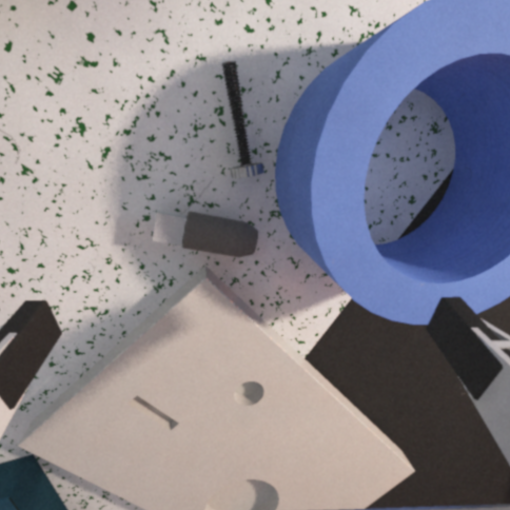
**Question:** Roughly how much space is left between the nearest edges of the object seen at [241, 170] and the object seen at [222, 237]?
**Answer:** Roughly 0.7 inches.

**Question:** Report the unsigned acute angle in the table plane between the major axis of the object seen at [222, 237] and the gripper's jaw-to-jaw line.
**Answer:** Roughly 13°.

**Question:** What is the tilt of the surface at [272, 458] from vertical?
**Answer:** Roughly 90°.

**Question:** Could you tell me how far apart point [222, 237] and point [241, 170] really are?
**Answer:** Roughly 1.2 inches.

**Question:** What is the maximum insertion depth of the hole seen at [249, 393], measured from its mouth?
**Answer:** Roughly 0.3 inches.

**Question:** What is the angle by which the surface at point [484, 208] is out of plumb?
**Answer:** Roughly 0°.

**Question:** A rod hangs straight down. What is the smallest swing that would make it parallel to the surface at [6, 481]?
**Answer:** Roughly 0°.

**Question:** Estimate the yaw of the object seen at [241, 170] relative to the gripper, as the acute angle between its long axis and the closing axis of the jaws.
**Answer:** Roughly 80°.

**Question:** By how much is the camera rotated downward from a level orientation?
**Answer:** Roughly 68°.

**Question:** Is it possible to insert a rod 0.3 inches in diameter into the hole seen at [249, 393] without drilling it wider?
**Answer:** Yes.

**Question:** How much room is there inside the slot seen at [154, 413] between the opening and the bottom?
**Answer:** Roughly 0.2 inches.

